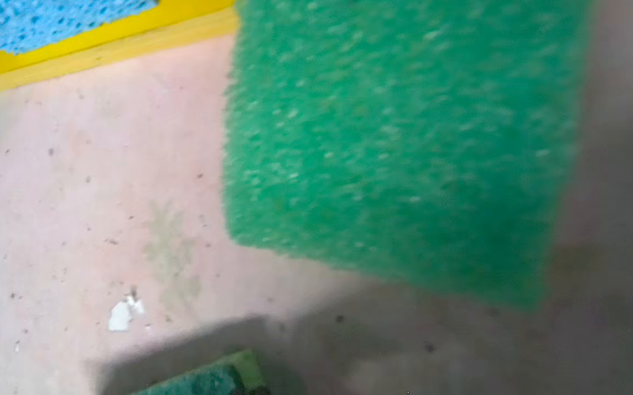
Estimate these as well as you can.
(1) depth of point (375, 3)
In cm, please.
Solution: 7.9 cm
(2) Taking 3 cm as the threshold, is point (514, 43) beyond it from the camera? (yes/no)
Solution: Yes
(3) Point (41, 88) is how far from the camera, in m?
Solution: 0.145 m
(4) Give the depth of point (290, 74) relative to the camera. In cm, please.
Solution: 8.4 cm
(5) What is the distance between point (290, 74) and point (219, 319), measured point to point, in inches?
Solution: 2.8 in
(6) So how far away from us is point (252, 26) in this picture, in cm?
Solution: 8.5 cm
